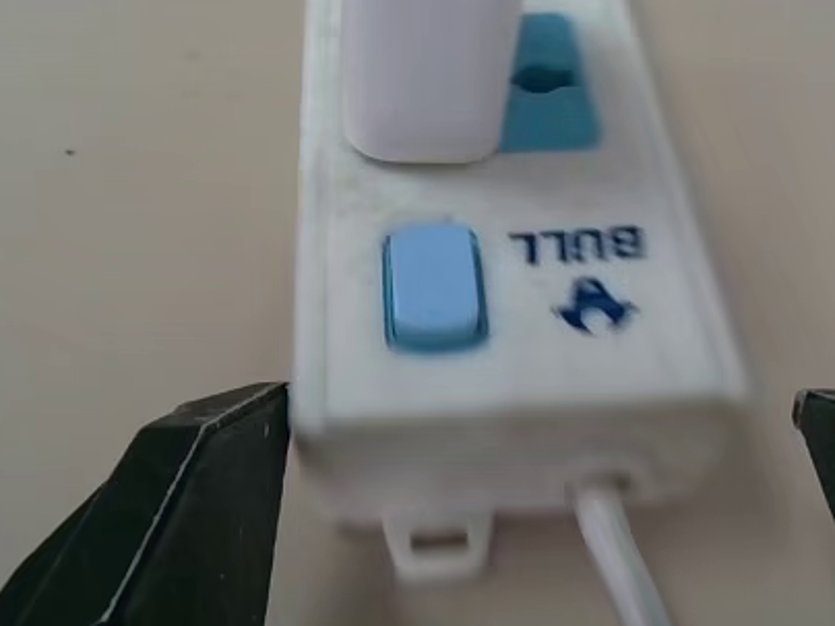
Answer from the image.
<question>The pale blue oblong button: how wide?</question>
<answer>About 0.013 metres.</answer>
